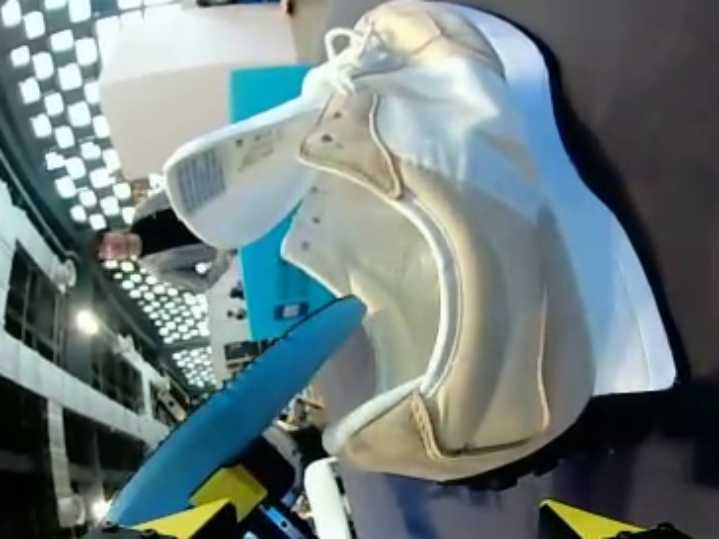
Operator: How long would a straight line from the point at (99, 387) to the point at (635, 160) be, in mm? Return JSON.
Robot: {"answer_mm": 8392}
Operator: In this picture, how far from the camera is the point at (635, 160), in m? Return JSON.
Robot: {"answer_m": 0.133}
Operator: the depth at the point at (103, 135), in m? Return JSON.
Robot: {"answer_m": 5.397}
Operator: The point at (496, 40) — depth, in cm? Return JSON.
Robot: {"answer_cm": 17.1}
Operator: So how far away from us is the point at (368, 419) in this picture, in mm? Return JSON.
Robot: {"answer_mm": 112}
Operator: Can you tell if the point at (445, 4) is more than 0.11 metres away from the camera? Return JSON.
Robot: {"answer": true}
